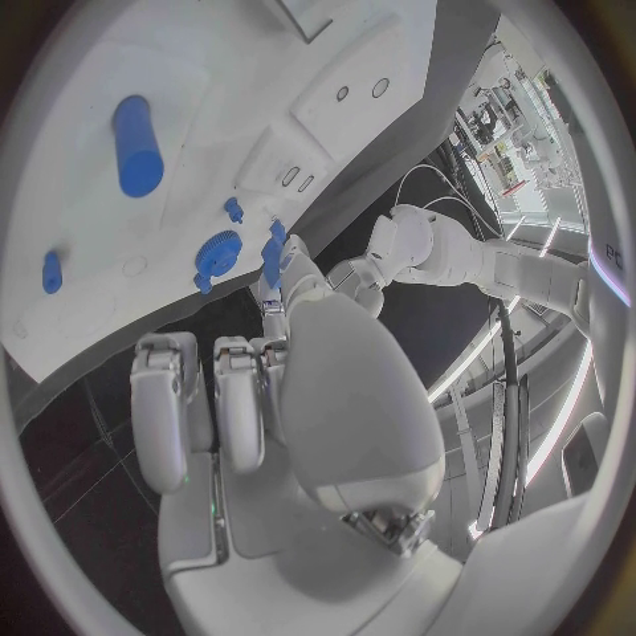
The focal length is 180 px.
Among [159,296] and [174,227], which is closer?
[174,227]

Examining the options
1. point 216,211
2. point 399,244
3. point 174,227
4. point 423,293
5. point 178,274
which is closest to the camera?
point 174,227

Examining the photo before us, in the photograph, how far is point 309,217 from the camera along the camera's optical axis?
34.2 cm

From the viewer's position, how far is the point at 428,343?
3.385 ft

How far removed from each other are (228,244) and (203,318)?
0.656m

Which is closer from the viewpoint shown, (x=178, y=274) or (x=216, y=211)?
(x=216, y=211)

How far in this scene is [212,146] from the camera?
0.293 feet

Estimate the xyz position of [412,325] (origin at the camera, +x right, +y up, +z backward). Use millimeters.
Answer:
(634, -30, -1027)

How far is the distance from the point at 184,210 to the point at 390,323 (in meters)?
1.102

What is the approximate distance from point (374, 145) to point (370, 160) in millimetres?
50

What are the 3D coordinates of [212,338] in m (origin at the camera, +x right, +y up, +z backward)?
(-0.449, -0.069, -0.728)

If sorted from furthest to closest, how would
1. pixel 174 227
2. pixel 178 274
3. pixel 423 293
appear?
pixel 423 293, pixel 178 274, pixel 174 227

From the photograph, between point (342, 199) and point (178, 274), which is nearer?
point (178, 274)

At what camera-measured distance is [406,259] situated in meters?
0.247

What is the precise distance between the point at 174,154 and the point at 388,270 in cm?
28.7

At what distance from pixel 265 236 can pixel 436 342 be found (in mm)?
1198

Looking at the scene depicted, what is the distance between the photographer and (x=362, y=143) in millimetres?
203

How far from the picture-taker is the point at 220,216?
0.518ft

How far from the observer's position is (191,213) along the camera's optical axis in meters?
0.124

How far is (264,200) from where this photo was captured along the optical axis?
191 mm

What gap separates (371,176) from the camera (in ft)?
1.157

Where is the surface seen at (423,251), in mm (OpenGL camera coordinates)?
(169, 83, -234)
